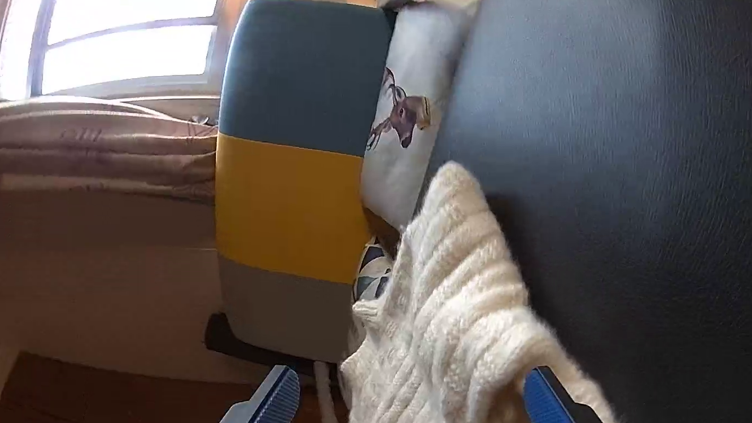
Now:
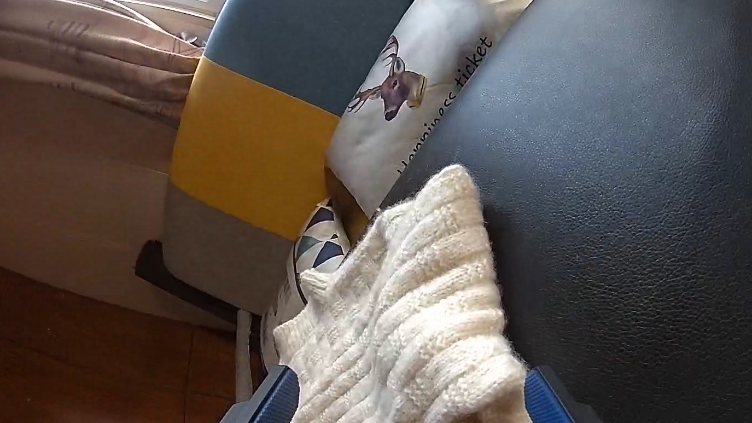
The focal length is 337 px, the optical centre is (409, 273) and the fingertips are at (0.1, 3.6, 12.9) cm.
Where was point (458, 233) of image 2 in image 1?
[465, 223]
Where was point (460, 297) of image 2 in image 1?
[477, 281]
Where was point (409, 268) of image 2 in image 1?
[430, 268]
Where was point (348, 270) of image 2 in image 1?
[391, 291]
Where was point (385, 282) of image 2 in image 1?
[414, 287]
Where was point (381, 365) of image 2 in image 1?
[424, 364]
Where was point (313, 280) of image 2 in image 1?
[364, 309]
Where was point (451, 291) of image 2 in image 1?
[469, 277]
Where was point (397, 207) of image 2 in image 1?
[416, 219]
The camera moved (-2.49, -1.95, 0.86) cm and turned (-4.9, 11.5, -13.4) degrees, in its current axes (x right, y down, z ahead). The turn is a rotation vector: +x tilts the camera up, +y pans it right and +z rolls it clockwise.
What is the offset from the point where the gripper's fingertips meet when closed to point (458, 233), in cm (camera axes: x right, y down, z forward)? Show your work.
Match in image 1: (465, 223)
Lens distortion: small
With the camera's turn undone = (465, 223) rotated by (4.9, -11.5, 13.4) degrees = (411, 201)
Parallax in x = 411 - 458 = -47 px
Pixels from centre = 411 - 409 = 2 px
Depth = (focal length · move right - pixels from centre · move ahead) / parallax = (337 · (-2.49) - 2 · 0.86) / (-47) = (-839.13 - 1.72) / (-47) = -840.85 / (-47) = 17.9 cm
Right of the camera = (x - centre x) · depth / focal length = (458 - 409) · 17.9 / 337 = 2.6 cm
Down from the camera = (y - centre y) · depth / focal length = (233 - 273) · 17.9 / 337 = -2.1 cm
Offset = (right, down, depth) - fingertips = (2.6, -2.1, 17.9) - (0.1, 3.6, 12.9) = (2.5, -5.7, 5.0) cm
Between the fingers? no
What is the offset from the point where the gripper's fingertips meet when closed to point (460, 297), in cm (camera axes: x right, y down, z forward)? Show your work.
Match in image 1: (477, 281)
Lens distortion: small
With the camera's turn undone = (477, 281) rotated by (4.9, -11.5, 13.4) degrees = (409, 260)
Parallax in x = 409 - 460 = -51 px
Pixels from centre = 409 - 409 = 0 px
Depth = (focal length · move right - pixels from centre · move ahead) / parallax = (337 · (-2.49) - 0 · 0.86) / (-51) = (-839.13 - 0) / (-51) = -839.13 / (-51) = 16.5 cm
Right of the camera = (x - centre x) · depth / focal length = (460 - 409) · 16.5 / 337 = 2.5 cm
Down from the camera = (y - centre y) · depth / focal length = (297 - 273) · 16.5 / 337 = 1.2 cm
Offset = (right, down, depth) - fingertips = (2.5, 1.2, 16.5) - (0.1, 3.6, 12.9) = (2.4, -2.4, 3.6) cm
Between the fingers? no
